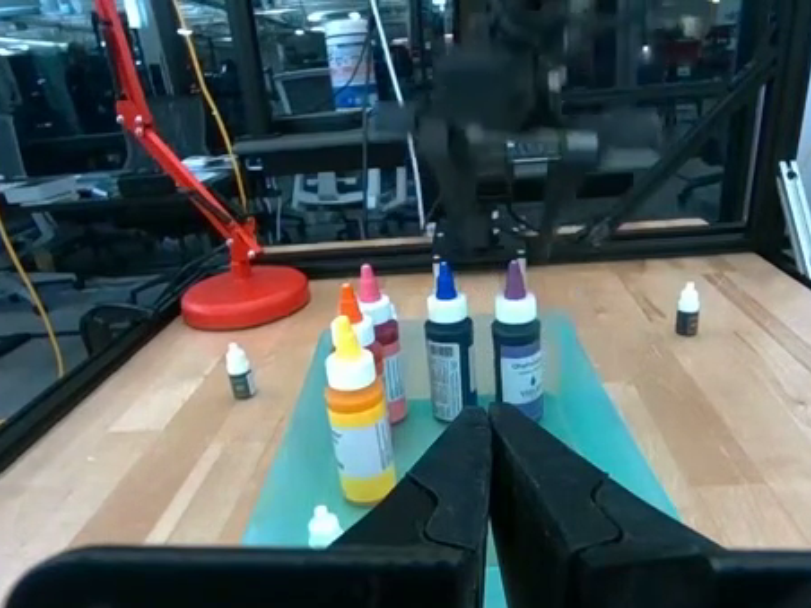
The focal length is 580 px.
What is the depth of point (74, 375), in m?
0.530
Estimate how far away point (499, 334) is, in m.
0.401
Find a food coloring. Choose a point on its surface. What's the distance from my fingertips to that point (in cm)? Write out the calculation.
Where the fingertips would meet: at (491, 430), depth ≈ 11.0 cm
Food coloring: at (436, 359), depth ≈ 42.5 cm
Ahead = object depth - fingertip depth = 42.5 - 11.0 = 31.5 cm
Right of the fingertips ≈ -1.1 cm
Down from the fingertips ≈ 0.4 cm
Total distance = √(ahead² + right² + down²) = √(31.5² + (-1.1)² + 0.4²) = 31.5 cm
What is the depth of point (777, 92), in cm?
64.4
